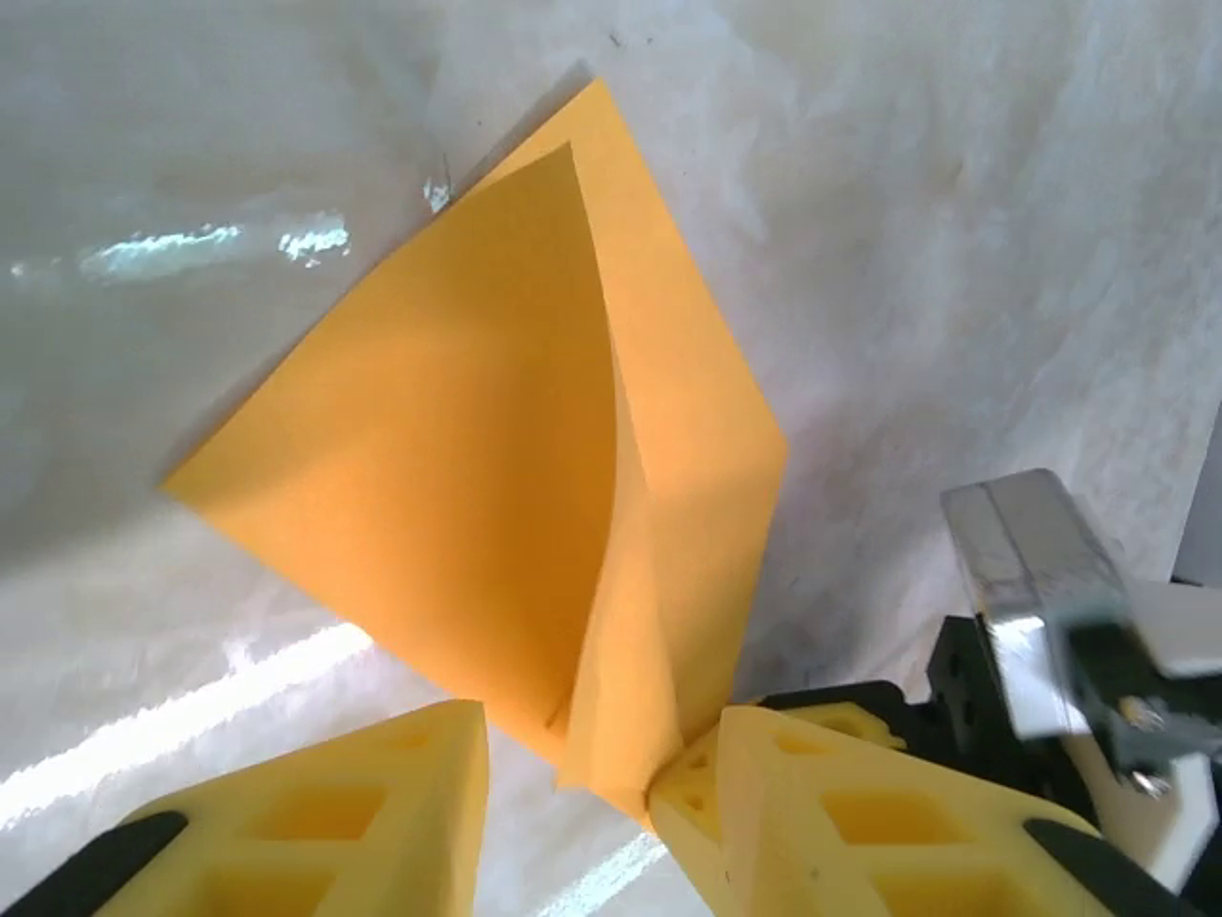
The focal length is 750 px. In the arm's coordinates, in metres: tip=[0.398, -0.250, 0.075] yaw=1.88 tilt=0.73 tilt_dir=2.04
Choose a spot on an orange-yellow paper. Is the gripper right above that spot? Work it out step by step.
Orange-yellow paper: at (510, 459)
Spot straight below the gripper: (398, 577)
Gap right in the picture ≈ 0.023 m
Gap up in the picture ≈ 0.018 m
Picture right, in the arm's axes = (cos(yaw), sin(yaw)) = (cos(1.88), sin(1.88)) = (-0.304, 0.953)
Picture up, in the arm's axes = (-sin(yaw), cos(yaw)) = (-0.953, -0.304)
Move = gap right × picture right + gap up × picture up = 0.023 × (-0.304, 0.953) + 0.018 × (-0.953, -0.304) = (-0.024, 0.016) m
Goal = tip + move = (0.398, -0.250) + (-0.024, 0.016) = (0.374, -0.234) m
Distance to move = √((-0.024)² + 0.016²) = 0.029 m
Lined up (within 0.02 m)? 0.029 ≥ 0.02, so no
